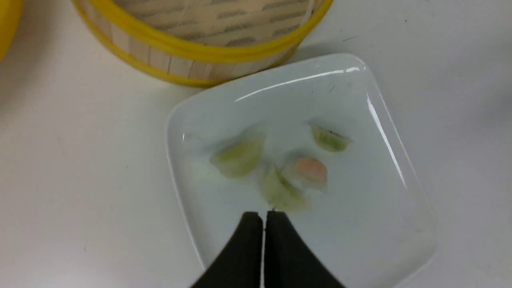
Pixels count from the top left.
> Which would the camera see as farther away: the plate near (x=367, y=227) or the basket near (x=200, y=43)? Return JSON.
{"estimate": "plate"}
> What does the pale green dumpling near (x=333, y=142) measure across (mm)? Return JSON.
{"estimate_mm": 20}
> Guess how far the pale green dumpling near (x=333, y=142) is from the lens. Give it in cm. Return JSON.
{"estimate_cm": 37.7}
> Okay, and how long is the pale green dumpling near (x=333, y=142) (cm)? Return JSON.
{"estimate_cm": 4.1}
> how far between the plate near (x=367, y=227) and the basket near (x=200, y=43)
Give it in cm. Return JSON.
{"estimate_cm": 24.4}
